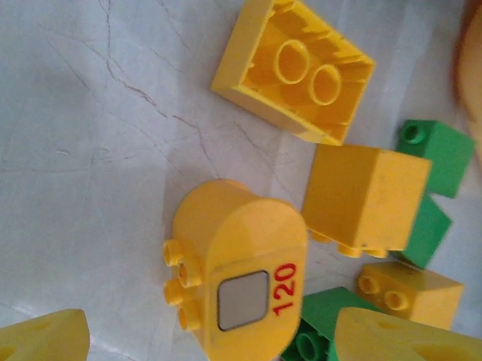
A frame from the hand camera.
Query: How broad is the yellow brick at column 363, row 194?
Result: 0.044 m
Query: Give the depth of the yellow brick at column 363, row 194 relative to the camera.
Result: 0.120 m
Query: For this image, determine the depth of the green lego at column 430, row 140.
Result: 0.152 m
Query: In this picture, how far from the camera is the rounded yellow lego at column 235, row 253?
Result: 0.099 m
